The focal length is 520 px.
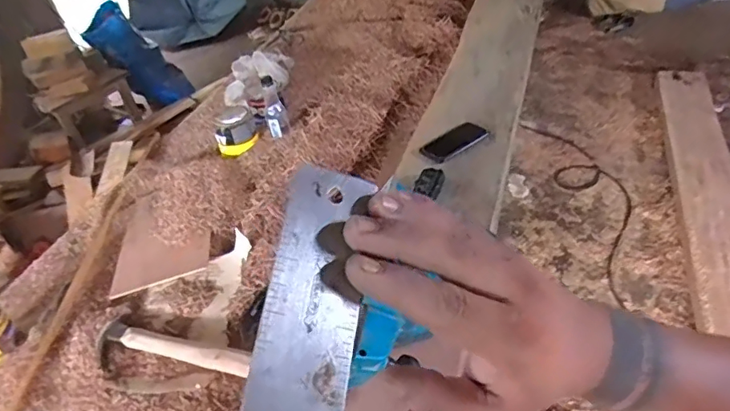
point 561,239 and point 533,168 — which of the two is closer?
point 561,239

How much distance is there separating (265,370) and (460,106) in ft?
3.98

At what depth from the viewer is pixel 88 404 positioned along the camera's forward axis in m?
0.86

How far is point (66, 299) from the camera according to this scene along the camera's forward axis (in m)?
1.05

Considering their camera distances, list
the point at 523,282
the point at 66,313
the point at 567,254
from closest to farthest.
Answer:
the point at 523,282
the point at 66,313
the point at 567,254

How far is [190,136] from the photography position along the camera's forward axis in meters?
1.54

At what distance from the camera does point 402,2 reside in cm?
211.2

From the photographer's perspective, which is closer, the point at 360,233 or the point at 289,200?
the point at 360,233

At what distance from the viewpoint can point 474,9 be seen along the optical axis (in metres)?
1.85

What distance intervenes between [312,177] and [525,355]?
3.149 ft

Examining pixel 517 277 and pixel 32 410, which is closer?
pixel 517 277

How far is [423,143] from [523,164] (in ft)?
5.21

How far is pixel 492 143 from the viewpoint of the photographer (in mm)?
1159

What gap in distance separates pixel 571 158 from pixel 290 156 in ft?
6.43

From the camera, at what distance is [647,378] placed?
306 mm

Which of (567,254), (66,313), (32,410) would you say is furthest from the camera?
(567,254)

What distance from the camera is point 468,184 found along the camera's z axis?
3.427 feet

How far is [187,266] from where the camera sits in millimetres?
1058

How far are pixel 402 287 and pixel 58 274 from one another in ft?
3.65

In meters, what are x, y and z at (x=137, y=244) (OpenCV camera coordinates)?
(-0.494, 0.084, 1.140)

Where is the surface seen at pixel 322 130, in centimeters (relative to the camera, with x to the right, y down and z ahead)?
(-10.8, -19.2, 134.5)

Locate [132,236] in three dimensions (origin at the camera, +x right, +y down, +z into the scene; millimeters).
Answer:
(-516, 69, 1166)

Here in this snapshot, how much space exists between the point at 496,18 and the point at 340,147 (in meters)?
0.84
